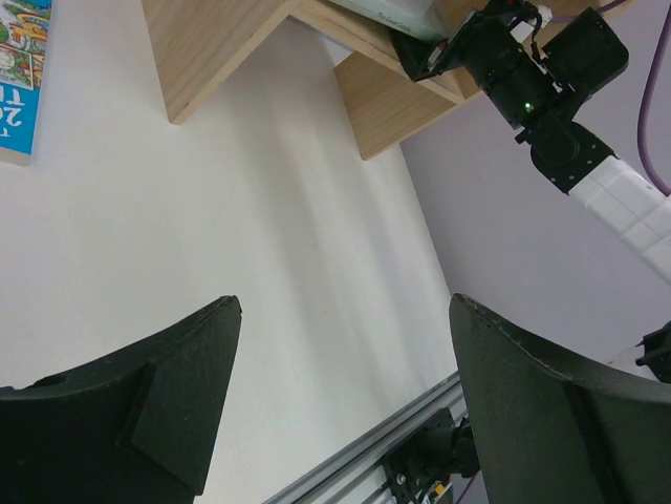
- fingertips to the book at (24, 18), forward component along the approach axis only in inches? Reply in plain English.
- 12.5 inches or so.
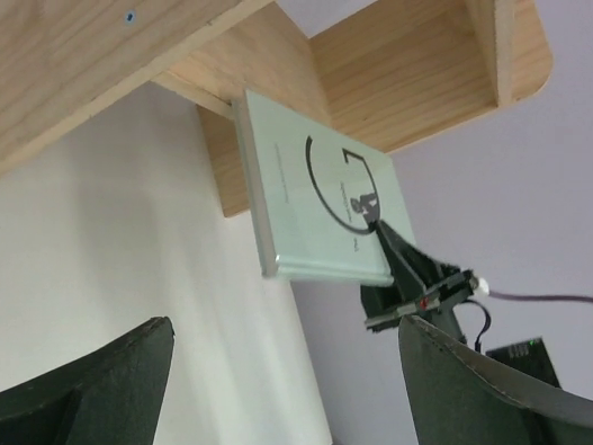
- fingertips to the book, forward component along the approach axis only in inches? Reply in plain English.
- 8.3 inches or so.
